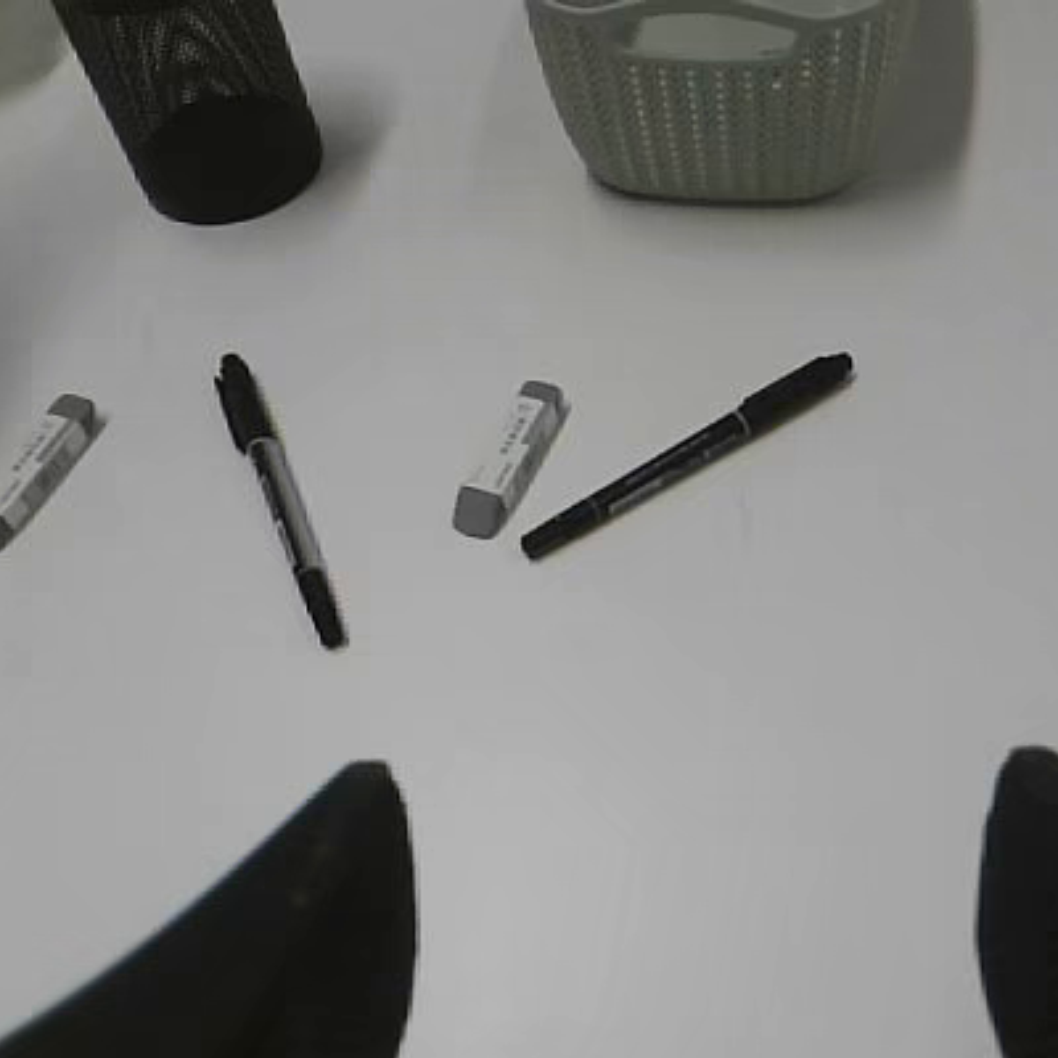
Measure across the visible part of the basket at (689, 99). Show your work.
Actual size ≈ 12.8 cm
Opposite edges: (554, 100), (890, 100)
Size in the image = 890 - 554 = 336 px
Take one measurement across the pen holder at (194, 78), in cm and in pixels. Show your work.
Actual size ≈ 7.6 cm
Opposite edges: (114, 128), (289, 48)
Size in the image = √((289 - 114)² + (128 - 48)²) = 192 px
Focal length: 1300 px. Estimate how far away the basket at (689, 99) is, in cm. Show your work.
Depth = focal length · actual size / size in the image = 1300 · 12.8 / 336 = 49.5 cm
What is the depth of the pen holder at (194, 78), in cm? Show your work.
Depth = focal length · actual size / size in the image = 1300 · 7.6 / 192 = 51.5 cm
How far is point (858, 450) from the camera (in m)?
0.45
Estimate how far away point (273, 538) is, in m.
0.44
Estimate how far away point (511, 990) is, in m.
0.35
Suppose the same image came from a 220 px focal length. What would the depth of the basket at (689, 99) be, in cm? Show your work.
Depth = focal length · actual size / size in the image = 220 · 12.8 / 336 = 8.4 cm
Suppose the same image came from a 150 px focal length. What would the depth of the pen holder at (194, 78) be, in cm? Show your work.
Depth = focal length · actual size / size in the image = 150 · 7.6 / 192 = 5.9 cm
